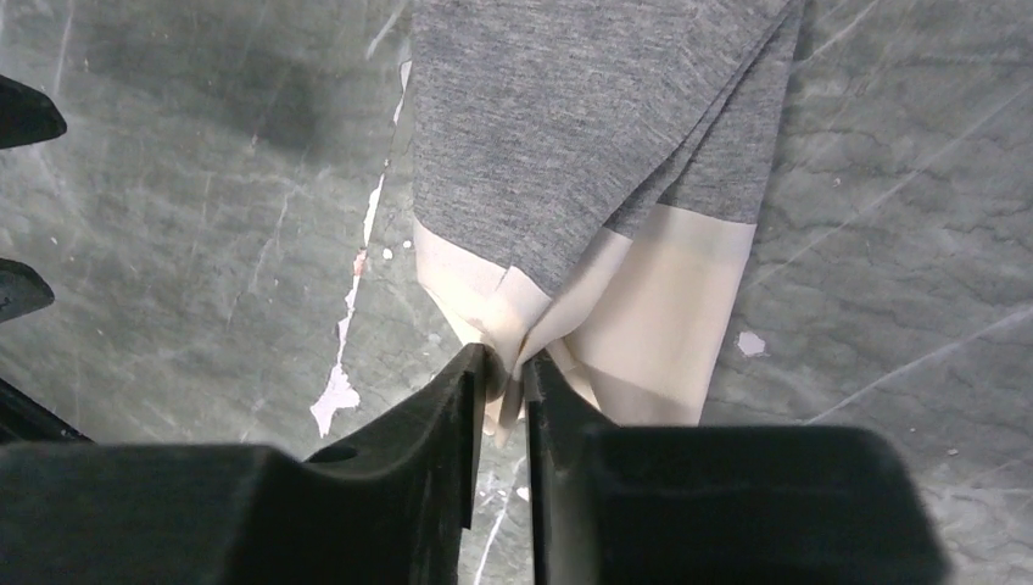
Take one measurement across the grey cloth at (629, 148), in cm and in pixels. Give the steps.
Physical span ≈ 8.6 cm
Edge pixels: (416, 148), (772, 148)
Span in pixels = 772 - 416 = 356 px
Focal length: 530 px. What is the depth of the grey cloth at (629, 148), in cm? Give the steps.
Depth = focal length × physical span / span in pixels = 530 × 8.6 / 356 = 12.8 cm
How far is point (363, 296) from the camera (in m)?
0.181
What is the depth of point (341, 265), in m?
0.180
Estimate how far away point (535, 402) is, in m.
0.102
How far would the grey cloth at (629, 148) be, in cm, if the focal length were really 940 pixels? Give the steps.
Depth = focal length × physical span / span in pixels = 940 × 8.6 / 356 = 22.7 cm
